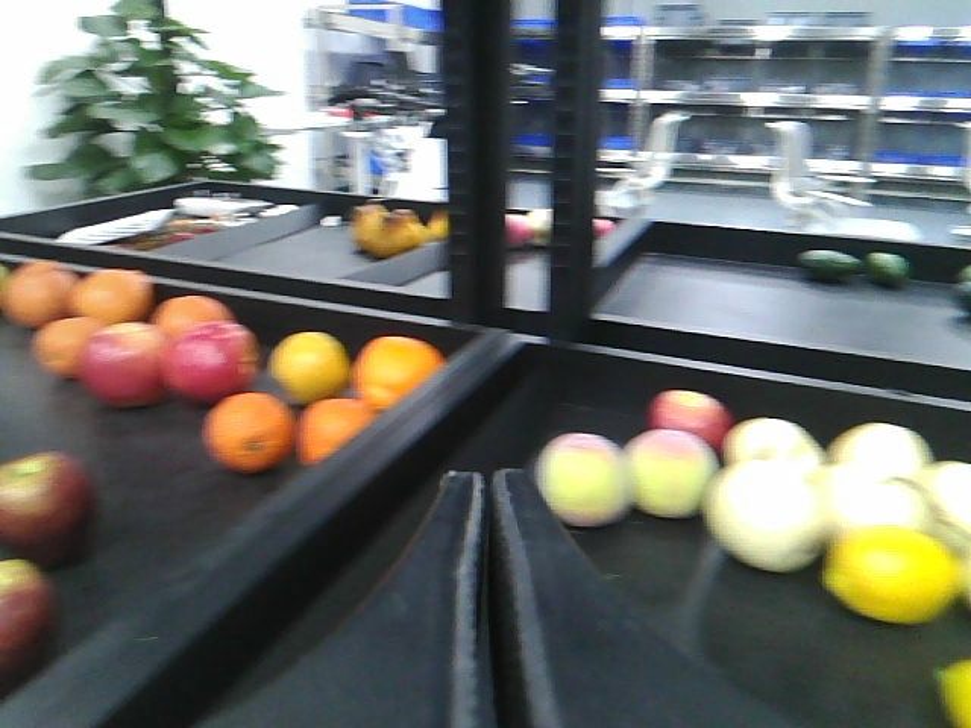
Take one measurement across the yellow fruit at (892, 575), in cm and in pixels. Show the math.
Actual span: about 6.5 cm
Edge pixels: (892, 527), (892, 622)
Apparent span = 622 - 527 = 95 px
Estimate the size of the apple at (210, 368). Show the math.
Actual span: about 8.9 cm
Edge pixels: (210, 322), (210, 402)
Apparent span = 402 - 322 = 80 px
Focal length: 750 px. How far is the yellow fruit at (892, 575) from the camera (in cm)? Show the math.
Depth = focal length * actual span / apparent span = 750 * 6.5 / 95 = 51.3 cm
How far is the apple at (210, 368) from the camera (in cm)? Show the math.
Depth = focal length * actual span / apparent span = 750 * 8.9 / 80 = 83.4 cm
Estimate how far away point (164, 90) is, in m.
2.79
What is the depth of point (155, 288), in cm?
108.4
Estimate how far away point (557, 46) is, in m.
0.79
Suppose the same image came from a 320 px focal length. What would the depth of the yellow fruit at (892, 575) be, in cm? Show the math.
Depth = focal length * actual span / apparent span = 320 * 6.5 / 95 = 21.9 cm
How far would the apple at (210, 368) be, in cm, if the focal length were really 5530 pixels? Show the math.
Depth = focal length * actual span / apparent span = 5530 * 8.9 / 80 = 615.2 cm
